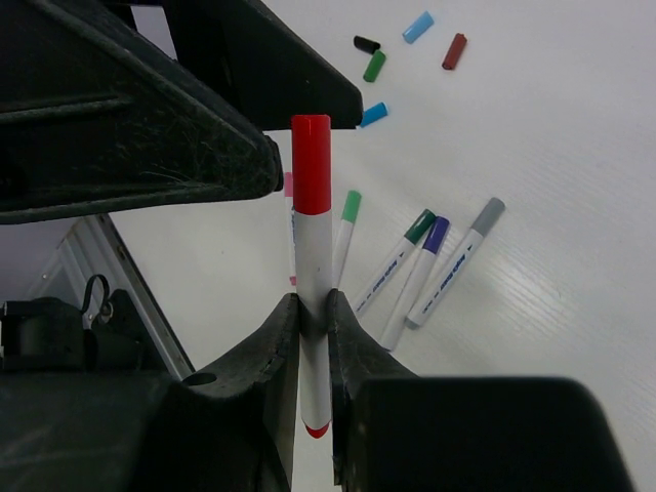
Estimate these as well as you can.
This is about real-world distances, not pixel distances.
The spot at (424, 204) and the spot at (598, 62) are 167 millimetres apart.
The depth at the spot at (424, 204) is 346 millimetres.
The distance between the lens and the spot at (174, 186) is 95 millimetres.
